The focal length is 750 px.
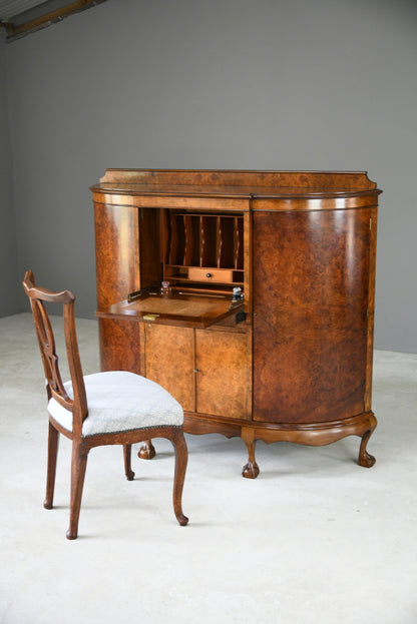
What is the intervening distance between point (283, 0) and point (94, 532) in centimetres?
403

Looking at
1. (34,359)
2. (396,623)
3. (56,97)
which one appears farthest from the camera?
(56,97)

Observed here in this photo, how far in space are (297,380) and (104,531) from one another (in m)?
1.08

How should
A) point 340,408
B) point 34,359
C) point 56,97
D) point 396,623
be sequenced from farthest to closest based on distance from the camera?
point 56,97 > point 34,359 > point 340,408 > point 396,623

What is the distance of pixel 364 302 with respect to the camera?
344 centimetres

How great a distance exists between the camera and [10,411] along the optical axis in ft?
14.3

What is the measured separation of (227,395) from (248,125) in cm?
280

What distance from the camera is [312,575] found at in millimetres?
2652

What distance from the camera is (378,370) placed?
503 cm

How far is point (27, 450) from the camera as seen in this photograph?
3781 mm

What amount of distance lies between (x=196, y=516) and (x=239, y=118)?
348cm

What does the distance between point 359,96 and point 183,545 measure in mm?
3570

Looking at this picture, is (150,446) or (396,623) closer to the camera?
(396,623)

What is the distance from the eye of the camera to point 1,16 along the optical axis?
247 inches

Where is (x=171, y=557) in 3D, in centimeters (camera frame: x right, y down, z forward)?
(-13, 91, 277)

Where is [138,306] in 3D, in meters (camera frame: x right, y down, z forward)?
(-0.31, -0.02, 3.33)

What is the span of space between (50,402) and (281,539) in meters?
1.07

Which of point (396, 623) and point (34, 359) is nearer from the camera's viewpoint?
point (396, 623)

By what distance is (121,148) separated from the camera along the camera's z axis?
242 inches

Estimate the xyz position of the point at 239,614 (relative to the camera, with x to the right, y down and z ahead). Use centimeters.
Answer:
(10, 98, 243)

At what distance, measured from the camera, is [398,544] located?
9.35 ft

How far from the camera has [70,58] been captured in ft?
20.4

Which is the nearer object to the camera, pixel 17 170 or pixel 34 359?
pixel 34 359
